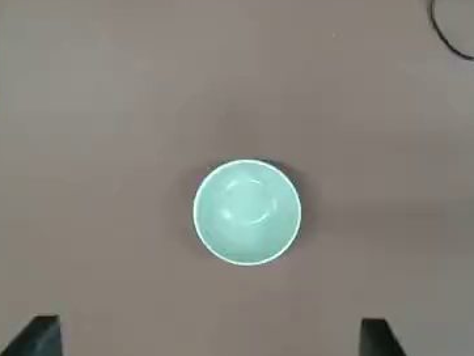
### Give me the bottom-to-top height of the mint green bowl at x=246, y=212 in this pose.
I'd say 3.8 cm.

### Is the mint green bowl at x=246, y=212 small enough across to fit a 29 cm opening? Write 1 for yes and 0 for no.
1

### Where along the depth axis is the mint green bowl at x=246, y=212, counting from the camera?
Around 61.2 cm.

